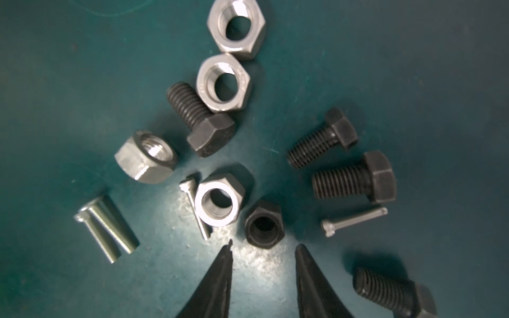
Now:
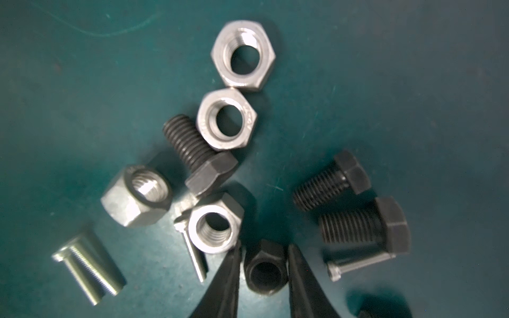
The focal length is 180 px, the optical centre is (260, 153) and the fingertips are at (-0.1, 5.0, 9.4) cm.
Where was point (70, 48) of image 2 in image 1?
[86, 30]
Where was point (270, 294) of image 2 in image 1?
[268, 247]
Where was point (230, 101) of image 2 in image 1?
[225, 67]
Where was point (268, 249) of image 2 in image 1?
[265, 205]
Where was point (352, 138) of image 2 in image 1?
[341, 99]
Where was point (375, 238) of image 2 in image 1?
[364, 190]
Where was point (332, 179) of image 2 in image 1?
[322, 136]
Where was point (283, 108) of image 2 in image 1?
[276, 74]
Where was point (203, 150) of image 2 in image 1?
[202, 112]
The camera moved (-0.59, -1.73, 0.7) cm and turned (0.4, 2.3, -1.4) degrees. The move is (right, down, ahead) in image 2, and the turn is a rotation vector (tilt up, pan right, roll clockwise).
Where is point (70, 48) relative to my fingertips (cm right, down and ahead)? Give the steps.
Same point in image 1: (86, 30)
Lens distortion: small
With the camera's turn undone = (86, 30) rotated by (-0.4, -2.3, 1.4) degrees = (76, 22)
Parallax in y = 22 - 48 = -26 px
Pixels from centre = 22 - 153 = -131 px
Depth = (focal length * move down - pixels from centre * move ahead) / parallax = (180 * (-1.73) - (-131) * 0.7) / (-26) = (-311.4 - (-91.7)) / (-26) = -219.7 / (-26) = 8.4 cm
Right of the camera: about -9.0 cm
Down from the camera: about -4.6 cm
Offset = (right, down, depth) - fingertips = (-9.0, -4.6, 8.4) - (-0.1, 5.0, 9.4) = (-8.9, -9.6, -1.0) cm
Between the fingers? no
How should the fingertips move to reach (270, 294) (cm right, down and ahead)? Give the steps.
Same point in image 1: (268, 247)
Lens distortion: small
With the camera's turn undone = (268, 247) rotated by (-0.4, -2.3, 1.4) degrees = (258, 249)
Parallax in y = 249 - 294 = -45 px
Pixels from centre = 249 - 153 = 96 px
Depth = (focal length * move down - pixels from centre * move ahead) / parallax = (180 * (-1.73) - 96 * 0.7) / (-45) = (-311.4 - 67.2) / (-45) = -378.6 / (-45) = 8.4 cm
Right of the camera: about 0.4 cm
Down from the camera: about 6.2 cm
Offset = (right, down, depth) - fingertips = (0.4, 6.2, 8.4) - (-0.1, 5.0, 9.4) = (0.5, 1.2, -1.0) cm
Between the fingers? yes
